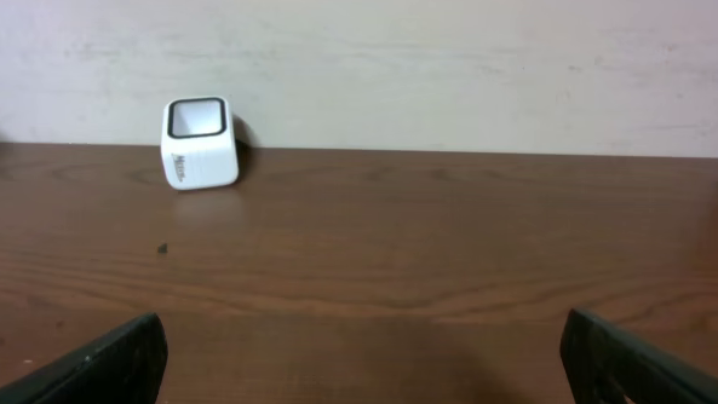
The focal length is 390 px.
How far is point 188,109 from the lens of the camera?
1.708 ft

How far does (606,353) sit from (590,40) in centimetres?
55.5

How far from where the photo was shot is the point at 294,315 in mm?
316

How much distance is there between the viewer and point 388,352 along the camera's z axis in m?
0.285

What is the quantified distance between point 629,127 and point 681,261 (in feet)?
0.883

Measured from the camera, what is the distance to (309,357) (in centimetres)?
28.2

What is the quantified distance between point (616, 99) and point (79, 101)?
0.791 m

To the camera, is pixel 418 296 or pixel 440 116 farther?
pixel 440 116

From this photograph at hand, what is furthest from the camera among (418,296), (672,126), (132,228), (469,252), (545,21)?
(672,126)

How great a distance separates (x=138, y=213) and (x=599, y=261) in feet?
1.619

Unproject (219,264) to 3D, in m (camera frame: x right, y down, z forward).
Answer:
(-0.133, 0.059, 0.373)

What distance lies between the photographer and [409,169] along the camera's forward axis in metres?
0.547

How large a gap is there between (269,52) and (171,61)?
14.4 cm

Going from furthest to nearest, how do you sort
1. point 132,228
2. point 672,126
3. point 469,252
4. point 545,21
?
point 672,126 > point 545,21 > point 132,228 > point 469,252

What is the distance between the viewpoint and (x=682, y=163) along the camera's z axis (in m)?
0.564

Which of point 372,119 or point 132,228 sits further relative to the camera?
point 372,119

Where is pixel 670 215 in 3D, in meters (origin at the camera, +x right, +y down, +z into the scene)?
(0.355, 0.016, 0.444)

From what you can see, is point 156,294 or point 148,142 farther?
point 148,142

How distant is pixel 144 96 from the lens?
23.04 inches

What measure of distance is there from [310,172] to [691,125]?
0.551m

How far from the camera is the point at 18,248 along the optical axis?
0.394m

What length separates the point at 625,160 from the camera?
1.891 feet

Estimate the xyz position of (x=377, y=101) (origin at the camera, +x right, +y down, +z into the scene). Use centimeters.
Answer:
(2.6, -14.6, 56.9)
